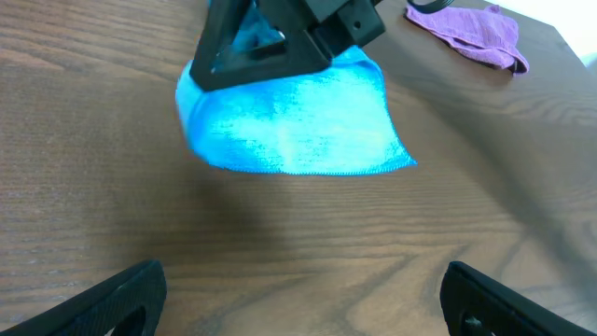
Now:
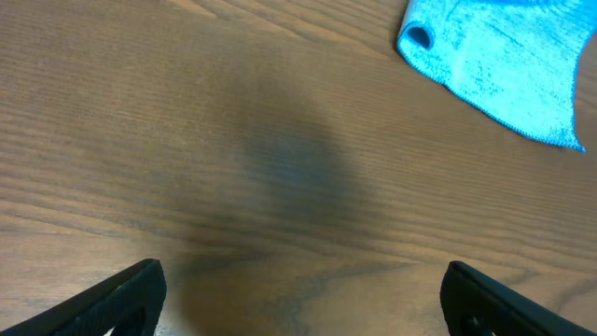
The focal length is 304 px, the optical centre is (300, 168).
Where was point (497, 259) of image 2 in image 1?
[381, 252]
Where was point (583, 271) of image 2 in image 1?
[449, 243]
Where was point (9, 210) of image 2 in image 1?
out of view
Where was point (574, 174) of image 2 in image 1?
[432, 163]
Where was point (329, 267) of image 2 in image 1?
[223, 303]
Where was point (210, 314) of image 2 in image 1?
out of view
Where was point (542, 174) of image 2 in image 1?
[407, 168]
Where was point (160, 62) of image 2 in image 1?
out of view
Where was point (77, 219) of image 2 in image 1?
out of view
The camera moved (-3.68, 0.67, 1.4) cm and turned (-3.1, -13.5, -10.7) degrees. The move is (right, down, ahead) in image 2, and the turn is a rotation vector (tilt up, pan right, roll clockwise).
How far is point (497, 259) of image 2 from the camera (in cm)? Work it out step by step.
Same point in image 1: (381, 252)
Lens distortion: small
Corrected for the turn = (381, 252) rotated by (3.1, 13.5, 10.7) degrees = (444, 263)
Parallax in x = 444 − 497 = -53 px
Pixels from centre = 444 − 300 = 144 px
Depth = (focal length × move right − pixels from centre × move ahead) / parallax = (304 × (-3.68) − 144 × 1.4) / (-53) = (-1118.72 − 201.6) / (-53) = -1320.32 / (-53) = 24.9 cm
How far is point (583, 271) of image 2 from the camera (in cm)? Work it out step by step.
Same point in image 1: (449, 243)
Lens distortion: small
Corrected for the turn = (449, 243) rotated by (3.1, 13.5, 10.7) degrees = (529, 273)
Parallax in x = 529 − 583 = -54 px
Pixels from centre = 529 − 300 = 229 px
Depth = (focal length × move right − pixels from centre × move ahead) / parallax = (304 × (-3.68) − 229 × 1.4) / (-54) = (-1118.72 − 320.6) / (-54) = -1439.32 / (-54) = 26.7 cm
